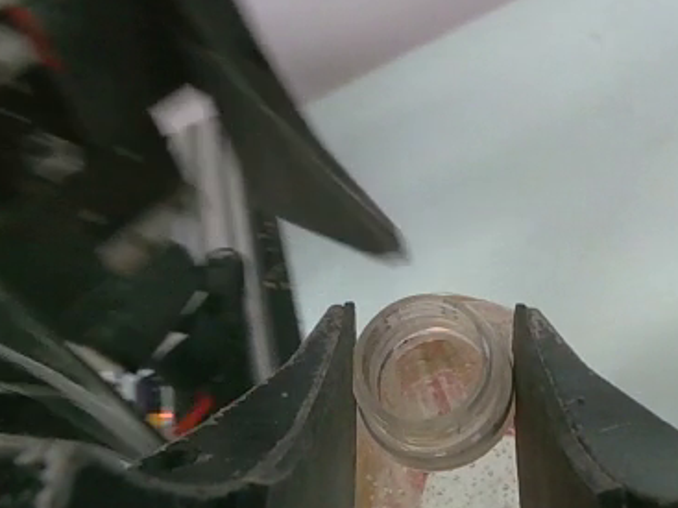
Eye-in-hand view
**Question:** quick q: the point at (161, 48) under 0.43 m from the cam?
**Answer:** Yep

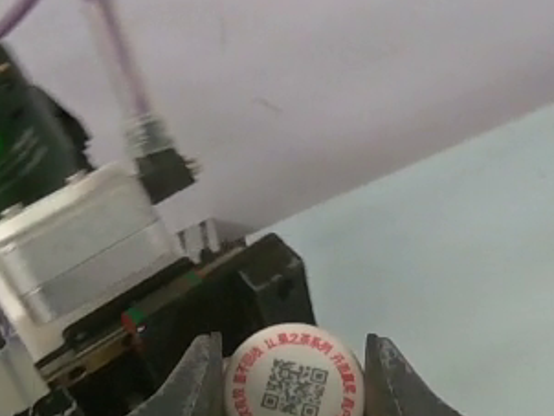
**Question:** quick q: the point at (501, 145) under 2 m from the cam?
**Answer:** Yep

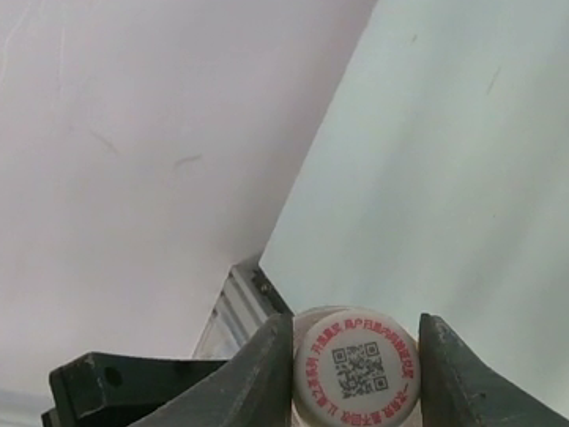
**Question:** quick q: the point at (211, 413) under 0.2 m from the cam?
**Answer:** Yep

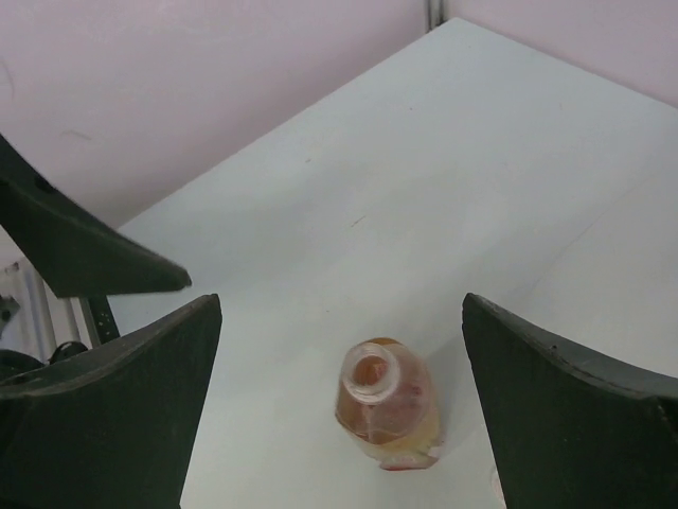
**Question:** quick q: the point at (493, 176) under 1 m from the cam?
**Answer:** Yep

